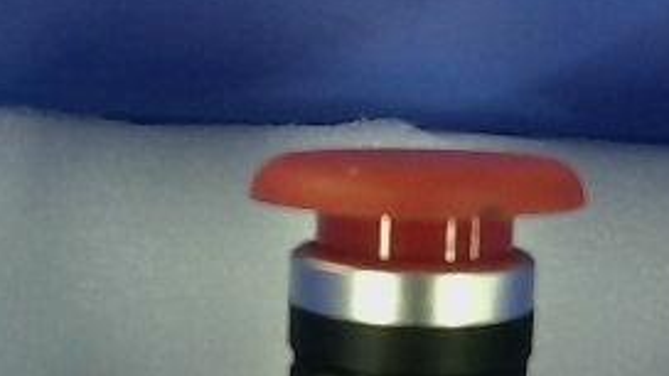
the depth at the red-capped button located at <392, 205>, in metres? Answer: 0.13 metres.
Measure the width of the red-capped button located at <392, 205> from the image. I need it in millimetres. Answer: 14 millimetres.
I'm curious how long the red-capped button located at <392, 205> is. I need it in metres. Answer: 0.03 metres.
